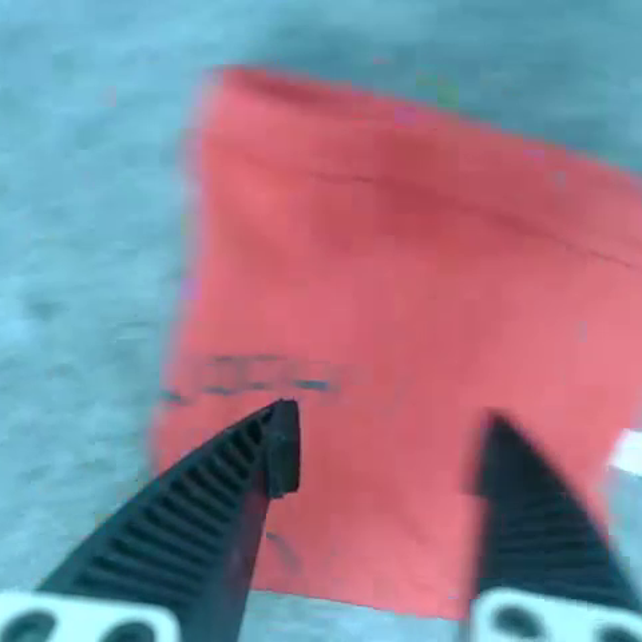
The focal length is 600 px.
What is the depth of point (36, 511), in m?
0.210
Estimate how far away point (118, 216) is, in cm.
18.8
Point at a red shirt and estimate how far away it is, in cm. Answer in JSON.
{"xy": [438, 308], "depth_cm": 17.6}
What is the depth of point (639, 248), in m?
0.182
